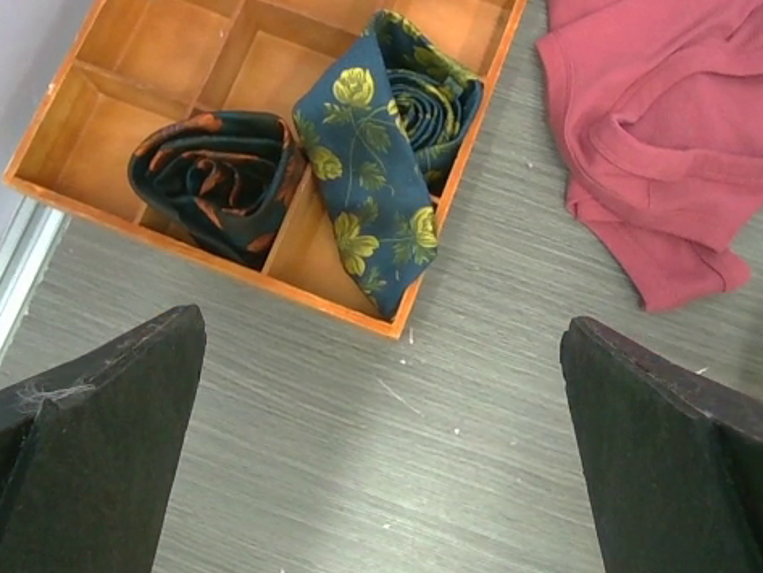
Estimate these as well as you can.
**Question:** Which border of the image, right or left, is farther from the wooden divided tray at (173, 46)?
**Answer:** right

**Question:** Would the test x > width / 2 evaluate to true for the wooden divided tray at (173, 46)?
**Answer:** no

